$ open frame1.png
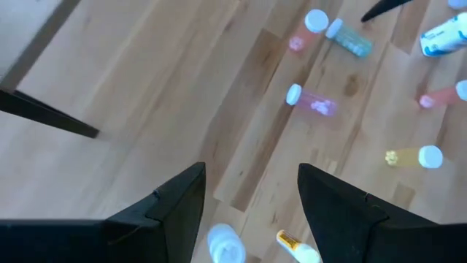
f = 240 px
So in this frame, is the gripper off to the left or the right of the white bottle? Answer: left
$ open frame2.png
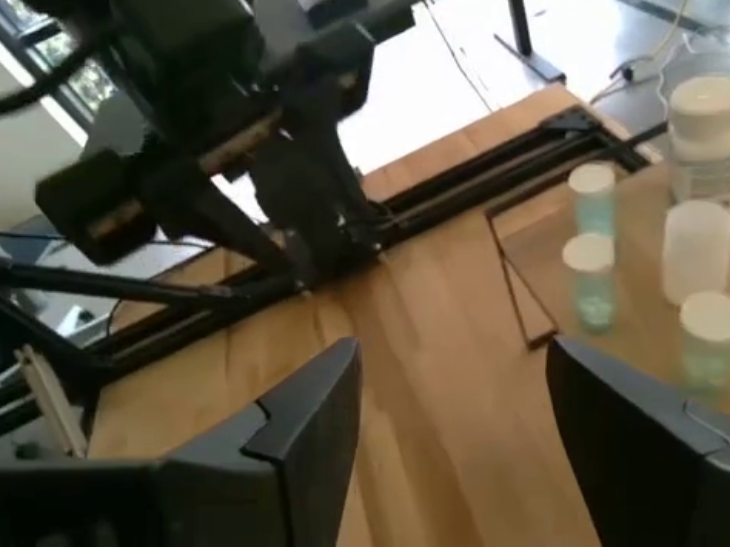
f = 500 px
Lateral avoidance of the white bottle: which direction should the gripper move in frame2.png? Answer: left
